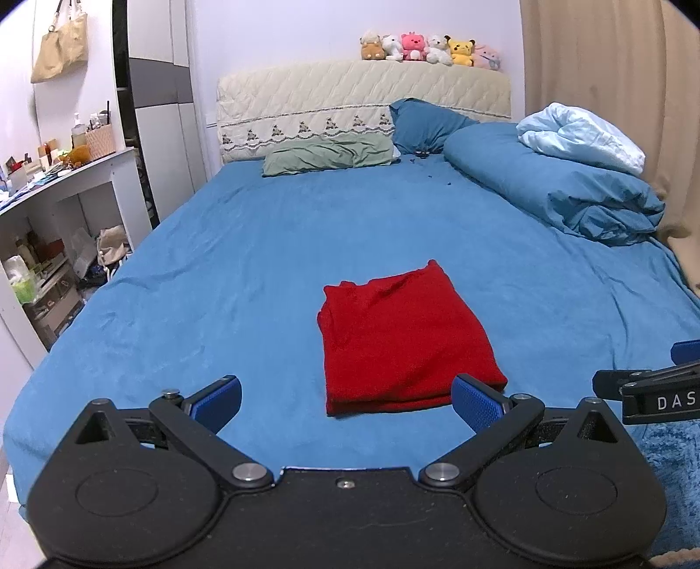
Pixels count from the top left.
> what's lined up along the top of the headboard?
a row of plush toys
> Tell me the distance between the camera and the blue bed sheet at pixel (219, 272). Roughly is fine. Write numbers in words.
sixty-six centimetres
> Identify the one closer to the camera: the green pillow at pixel (328, 153) or the point at (214, 200).
the point at (214, 200)
> Nearer to camera: the rolled blue duvet at pixel (565, 184), or the blue pillow at pixel (425, 123)?
the rolled blue duvet
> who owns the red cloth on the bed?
can't tell from the photo
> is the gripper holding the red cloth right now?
no, it's lying on the bed
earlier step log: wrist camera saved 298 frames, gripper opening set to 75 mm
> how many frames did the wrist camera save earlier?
The wrist camera saved 298 frames.
